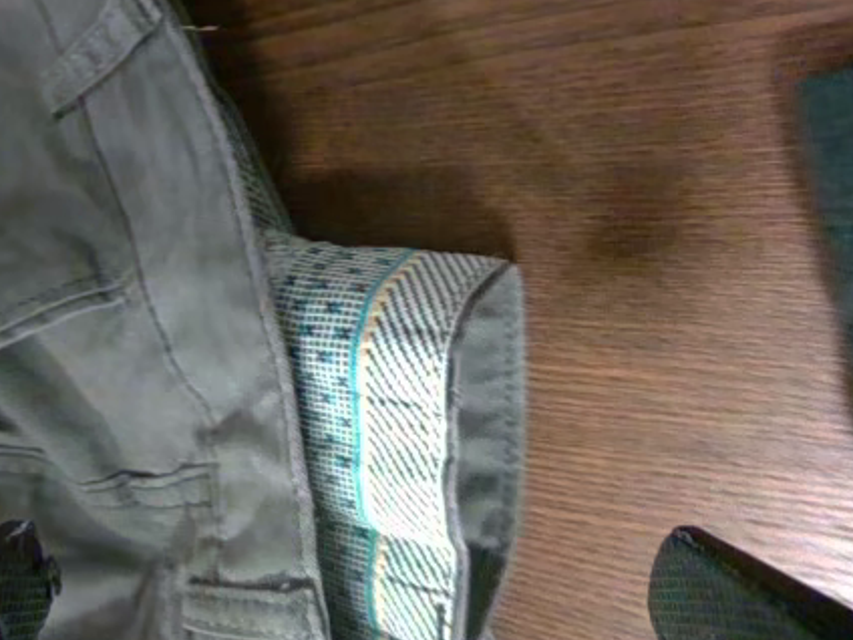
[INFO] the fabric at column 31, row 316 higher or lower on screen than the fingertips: higher
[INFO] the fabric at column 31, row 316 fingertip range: 12 centimeters
